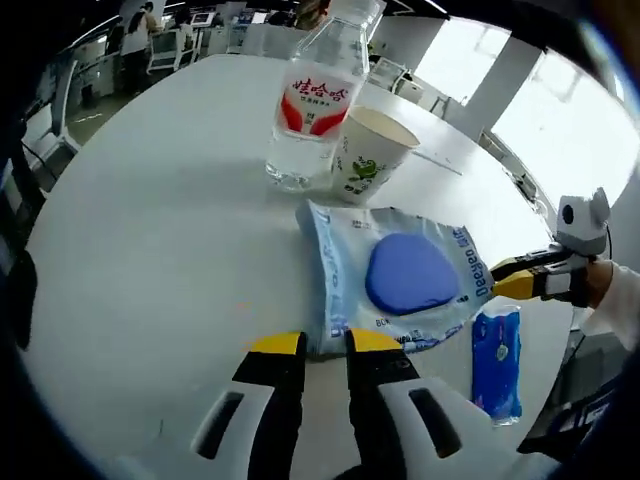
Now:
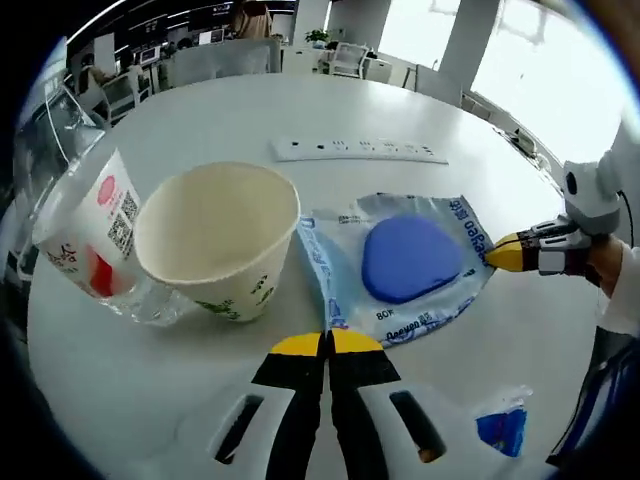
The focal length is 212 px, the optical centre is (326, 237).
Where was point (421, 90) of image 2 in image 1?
[446, 119]
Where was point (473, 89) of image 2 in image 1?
[493, 130]
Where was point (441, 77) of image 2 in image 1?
[467, 112]
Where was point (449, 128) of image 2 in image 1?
[464, 159]
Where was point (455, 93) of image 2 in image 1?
[476, 130]
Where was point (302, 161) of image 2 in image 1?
hidden
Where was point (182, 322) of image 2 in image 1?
[307, 193]
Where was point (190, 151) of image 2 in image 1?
hidden
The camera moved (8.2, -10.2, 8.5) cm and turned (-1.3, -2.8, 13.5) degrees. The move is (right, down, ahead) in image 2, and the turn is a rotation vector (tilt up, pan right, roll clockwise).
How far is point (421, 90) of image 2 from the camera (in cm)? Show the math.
Same point in image 1: (446, 119)
Lens distortion: too large to triangulate
Depth by eye ≈ 93.5 cm
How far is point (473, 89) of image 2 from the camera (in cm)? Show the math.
Same point in image 1: (493, 130)
Lens distortion: too large to triangulate
Depth by eye ≈ 157.6 cm
